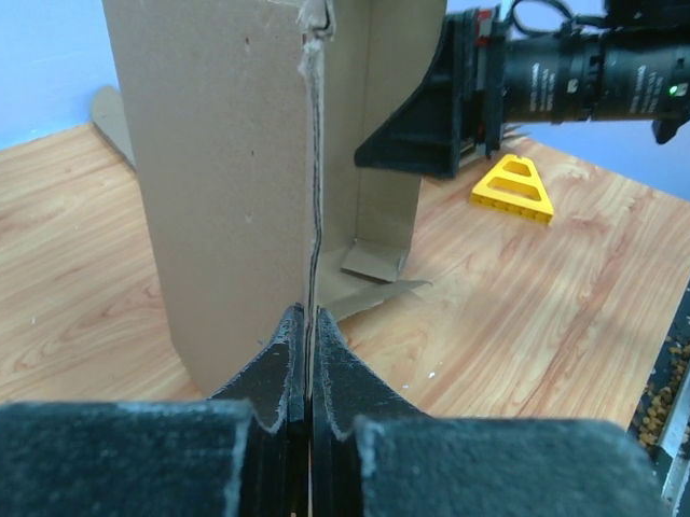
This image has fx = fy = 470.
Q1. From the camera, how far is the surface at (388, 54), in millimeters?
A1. 356 mm

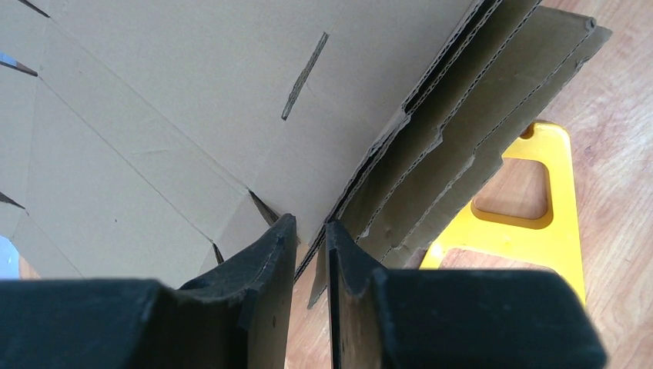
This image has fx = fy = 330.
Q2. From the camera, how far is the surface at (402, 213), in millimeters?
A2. 149 mm

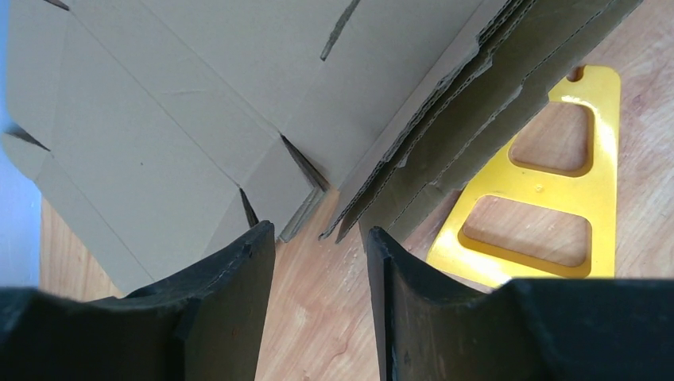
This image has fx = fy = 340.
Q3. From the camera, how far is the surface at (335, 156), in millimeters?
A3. 229 mm

